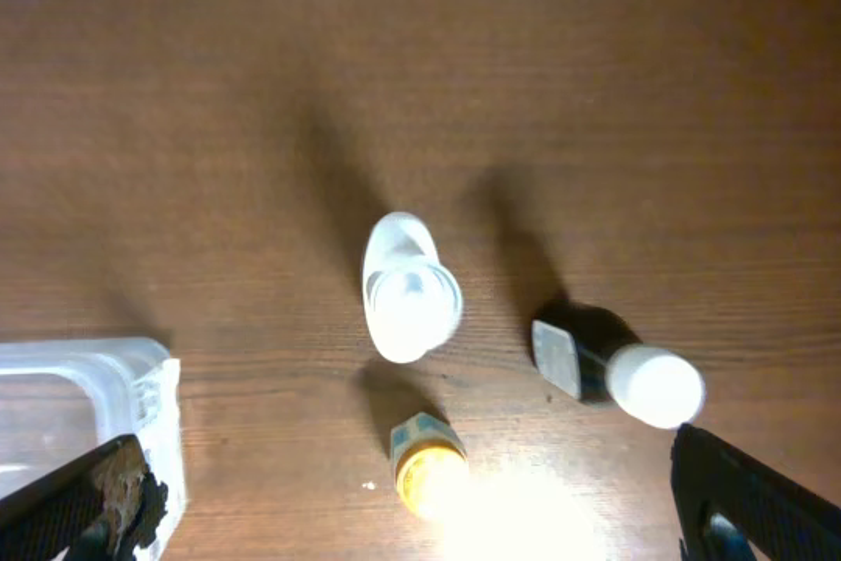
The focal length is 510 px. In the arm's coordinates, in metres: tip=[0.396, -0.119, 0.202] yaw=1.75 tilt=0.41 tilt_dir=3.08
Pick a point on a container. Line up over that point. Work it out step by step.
Container: at (11, 405)
Spot straight below the gripper: (355, 324)
Gap right in the image ≈ -0.199 m
Gap up in the image ≈ -0.046 m
Image right, in the arm's axes = (cos(yaw), sin(yaw)) = (cos(1.75), sin(1.75)) = (-0.178, 0.984)
Image up, in the arm's axes = (-sin(yaw), cos(yaw)) = (-0.984, -0.178)
Move = gap right * image right + gap up * image up = -0.199 * (-0.178, 0.984) + (-0.046) * (-0.984, -0.178) = (0.081, -0.188) m
New position = tip + move = (0.396, -0.119) + (0.081, -0.188) = (0.477, -0.307) m
Distance to move = sqrt(0.081^2 + (-0.188)^2) = 0.205 m
Already lined up (within 0.02 m)? 0.205 >= 0.02, so no
